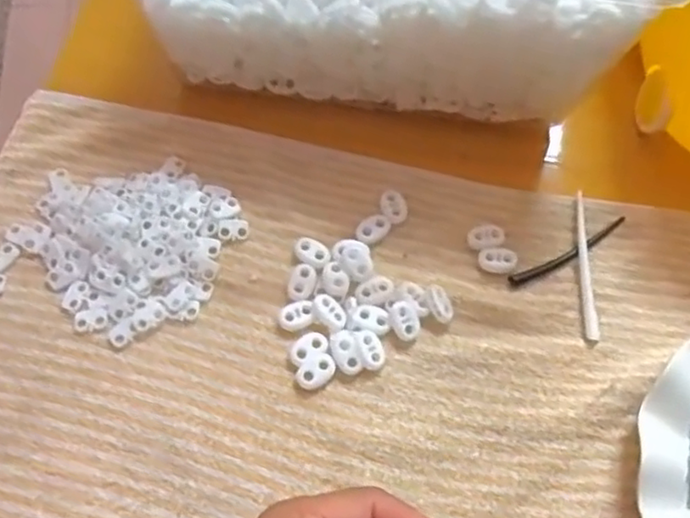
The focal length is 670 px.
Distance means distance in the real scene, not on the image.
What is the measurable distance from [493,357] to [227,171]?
0.20 meters

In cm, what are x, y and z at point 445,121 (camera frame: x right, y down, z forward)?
(8.7, -12.0, 59.0)

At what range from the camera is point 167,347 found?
370 mm

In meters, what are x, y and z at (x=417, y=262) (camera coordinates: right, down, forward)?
(0.043, 0.002, 0.402)

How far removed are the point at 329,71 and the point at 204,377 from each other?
0.19m

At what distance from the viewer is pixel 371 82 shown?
0.41 metres

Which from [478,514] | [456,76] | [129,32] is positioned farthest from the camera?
[129,32]

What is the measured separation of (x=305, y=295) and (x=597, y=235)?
18.0 centimetres

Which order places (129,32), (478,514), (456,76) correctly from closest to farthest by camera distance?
1. (478,514)
2. (456,76)
3. (129,32)

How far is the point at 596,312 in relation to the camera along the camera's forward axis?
0.39 metres

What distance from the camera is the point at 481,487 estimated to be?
1.146ft

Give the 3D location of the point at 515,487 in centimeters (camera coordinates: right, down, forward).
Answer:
(8.7, 11.8, 35.1)

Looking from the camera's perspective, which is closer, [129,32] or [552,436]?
[552,436]

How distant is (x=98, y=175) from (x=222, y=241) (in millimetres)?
94

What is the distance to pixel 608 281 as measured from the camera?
40.3 cm

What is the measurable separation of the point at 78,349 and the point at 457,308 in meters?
0.21

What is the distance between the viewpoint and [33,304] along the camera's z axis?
1.242 feet

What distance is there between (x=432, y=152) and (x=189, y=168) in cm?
26.4

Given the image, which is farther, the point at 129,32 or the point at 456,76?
the point at 129,32

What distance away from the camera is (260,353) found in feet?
1.23

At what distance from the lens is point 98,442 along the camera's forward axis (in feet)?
1.14

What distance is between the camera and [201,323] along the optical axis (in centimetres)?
37.8
